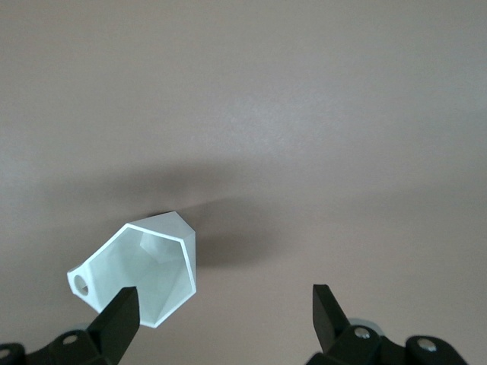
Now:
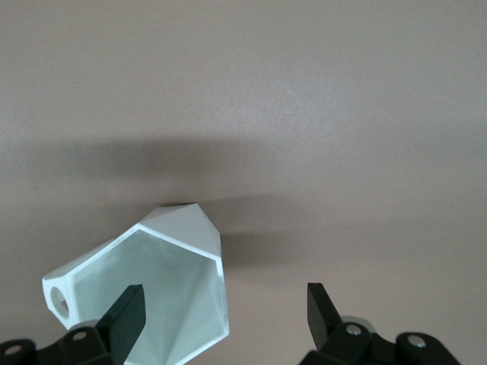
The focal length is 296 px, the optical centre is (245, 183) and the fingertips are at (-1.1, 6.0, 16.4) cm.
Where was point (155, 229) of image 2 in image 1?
[140, 226]
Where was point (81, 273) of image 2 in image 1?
[94, 260]
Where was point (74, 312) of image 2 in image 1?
[92, 289]
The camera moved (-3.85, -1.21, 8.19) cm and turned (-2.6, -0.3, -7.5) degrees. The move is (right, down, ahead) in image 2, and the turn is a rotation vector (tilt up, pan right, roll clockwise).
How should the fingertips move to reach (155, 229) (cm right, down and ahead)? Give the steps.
Match in image 1: (140, 226)
Lens distortion: small
Without the rotation = (140, 226) rotated by (2.6, 0.3, 7.5) degrees = (138, 198)
Shift in y = 198 − 229 = -31 px
Pixels from centre = 198 − 183 = 15 px
Depth = (focal length × move down − pixels from centre × move ahead) ÷ shift = (296 × (-1.21) − 15 × 8.19) ÷ (-31) = (-358.16 − 122.85) ÷ (-31) = -481.01 ÷ (-31) = 15.5 cm
Right of the camera = (x − centre x) × depth ÷ focal length = (155 − 245) × 15.5 ÷ 296 = -4.7 cm
Down from the camera = (y − centre y) × depth ÷ focal length = (229 − 183) × 15.5 ÷ 296 = 2.4 cm
From the fingertips = (right, down, depth) − fingertips = (-4.7, 2.4, 15.5) − (-1.1, 6.0, 16.4) = (-3.6, -3.6, -0.9) cm
Between the fingers? no
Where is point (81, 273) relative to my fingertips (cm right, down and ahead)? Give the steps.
Match in image 1: (94, 260)
Lens distortion: small
Without the rotation = (94, 260) rotated by (2.6, 0.3, 7.5) degrees = (90, 226)
Shift in y = 226 − 273 = -47 px
Pixels from centre = 226 − 183 = 43 px
Depth = (focal length × move down − pixels from centre × move ahead) ÷ shift = (296 × (-1.21) − 43 × 8.19) ÷ (-47) = (-358.16 − 352.17) ÷ (-47) = -710.33 ÷ (-47) = 15.1 cm
Right of the camera = (x − centre x) × depth ÷ focal length = (81 − 245) × 15.1 ÷ 296 = -8.4 cm
Down from the camera = (y − centre y) × depth ÷ focal length = (273 − 183) × 15.1 ÷ 296 = 4.6 cm
From the fingertips = (right, down, depth) − fingertips = (-8.4, 4.6, 15.1) − (-1.1, 6.0, 16.4) = (-7.3, -1.4, -1.3) cm
Between the fingers? no
